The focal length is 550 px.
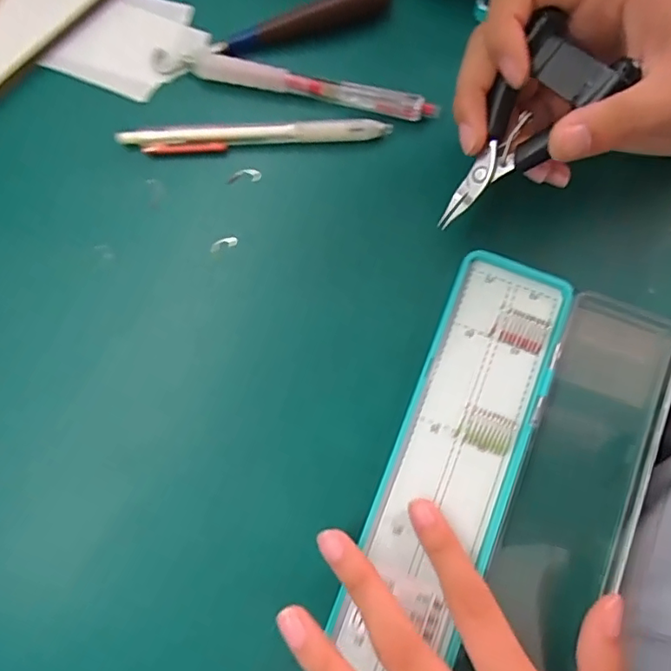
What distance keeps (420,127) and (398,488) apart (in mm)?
193

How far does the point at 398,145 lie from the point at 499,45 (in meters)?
0.081

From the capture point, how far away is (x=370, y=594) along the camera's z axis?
221 millimetres

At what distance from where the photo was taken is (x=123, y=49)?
1.011ft

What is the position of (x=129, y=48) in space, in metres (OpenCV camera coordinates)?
(-0.116, -0.162, 0.308)

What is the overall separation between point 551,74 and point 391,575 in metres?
0.231

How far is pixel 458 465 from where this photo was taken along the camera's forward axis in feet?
0.842

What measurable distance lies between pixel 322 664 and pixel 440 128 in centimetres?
26.5

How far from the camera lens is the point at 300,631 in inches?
8.17

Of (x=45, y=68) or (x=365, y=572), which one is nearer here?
(x=365, y=572)

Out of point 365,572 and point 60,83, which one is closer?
point 365,572

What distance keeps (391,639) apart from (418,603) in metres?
0.035

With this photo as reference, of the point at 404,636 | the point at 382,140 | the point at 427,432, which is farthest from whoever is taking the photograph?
the point at 382,140

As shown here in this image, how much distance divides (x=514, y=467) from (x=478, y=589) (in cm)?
5.6

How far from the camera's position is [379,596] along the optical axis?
221 millimetres

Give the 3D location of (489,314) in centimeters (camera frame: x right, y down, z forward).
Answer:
(7.7, -1.0, 27.3)

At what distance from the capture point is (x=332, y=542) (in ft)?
0.762

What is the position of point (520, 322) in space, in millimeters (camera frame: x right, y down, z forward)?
(92, -6, 271)

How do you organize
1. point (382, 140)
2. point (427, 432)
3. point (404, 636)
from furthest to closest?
1. point (382, 140)
2. point (427, 432)
3. point (404, 636)

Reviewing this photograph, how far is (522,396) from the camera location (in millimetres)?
263

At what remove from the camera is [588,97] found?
23.3cm

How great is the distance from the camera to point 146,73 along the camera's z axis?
1.000ft

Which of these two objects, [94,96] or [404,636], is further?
[94,96]
